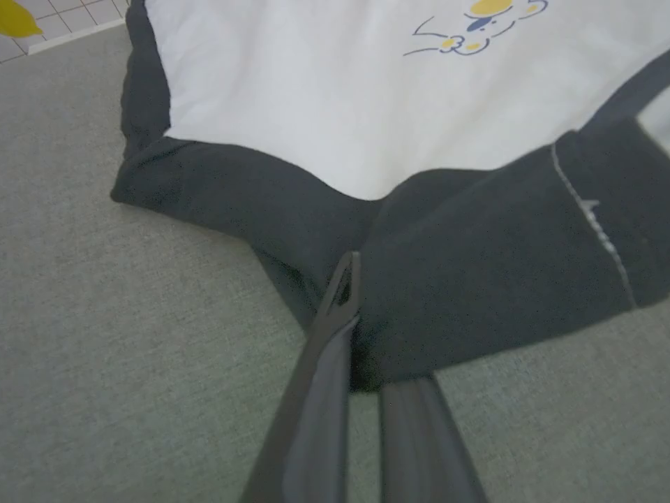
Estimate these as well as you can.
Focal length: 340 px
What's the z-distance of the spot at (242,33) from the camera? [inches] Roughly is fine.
8

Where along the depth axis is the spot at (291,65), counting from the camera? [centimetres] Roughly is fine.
19

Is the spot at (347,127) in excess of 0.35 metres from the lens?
no

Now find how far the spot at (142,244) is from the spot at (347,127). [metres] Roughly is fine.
0.12

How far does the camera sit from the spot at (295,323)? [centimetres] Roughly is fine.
15

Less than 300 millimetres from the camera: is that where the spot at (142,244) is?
yes

